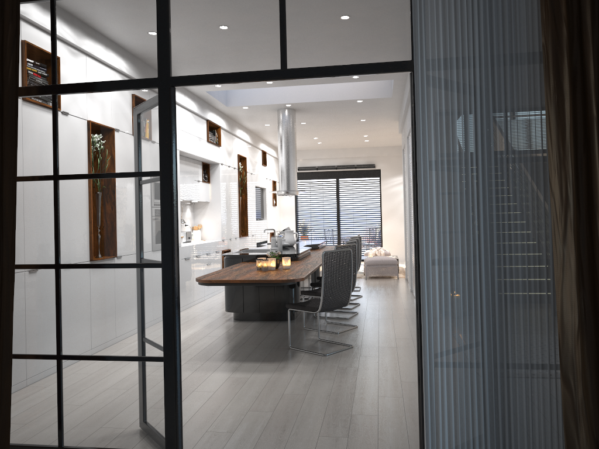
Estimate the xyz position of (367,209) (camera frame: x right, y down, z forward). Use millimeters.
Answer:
(2021, -57, 15376)

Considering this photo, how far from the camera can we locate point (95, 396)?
2952 millimetres

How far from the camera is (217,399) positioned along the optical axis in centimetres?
389

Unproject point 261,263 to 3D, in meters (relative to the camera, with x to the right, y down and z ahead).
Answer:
(-0.41, 0.56, 5.50)

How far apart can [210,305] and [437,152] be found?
248 inches

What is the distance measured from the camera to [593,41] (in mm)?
2291

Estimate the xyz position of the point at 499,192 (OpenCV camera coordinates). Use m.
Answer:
(0.91, -0.09, 2.36)

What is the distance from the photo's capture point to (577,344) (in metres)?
2.16

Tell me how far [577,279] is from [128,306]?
227 centimetres

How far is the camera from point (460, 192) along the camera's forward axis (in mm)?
2416

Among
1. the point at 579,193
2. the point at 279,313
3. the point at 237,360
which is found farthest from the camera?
the point at 279,313

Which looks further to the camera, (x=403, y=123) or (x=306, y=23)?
(x=403, y=123)

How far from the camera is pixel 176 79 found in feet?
9.46

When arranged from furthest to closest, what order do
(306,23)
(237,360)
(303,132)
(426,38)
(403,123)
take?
(303,132) → (403,123) → (237,360) → (306,23) → (426,38)

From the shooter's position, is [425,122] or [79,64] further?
[79,64]

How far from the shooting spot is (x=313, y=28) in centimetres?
278

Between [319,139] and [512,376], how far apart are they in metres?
11.3

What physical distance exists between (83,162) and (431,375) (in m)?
2.20

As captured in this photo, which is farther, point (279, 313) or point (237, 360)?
point (279, 313)

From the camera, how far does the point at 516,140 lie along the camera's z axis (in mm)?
2356

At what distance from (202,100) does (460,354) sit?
7.11 meters

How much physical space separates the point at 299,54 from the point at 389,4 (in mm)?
532

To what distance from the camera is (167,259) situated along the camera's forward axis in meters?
2.88
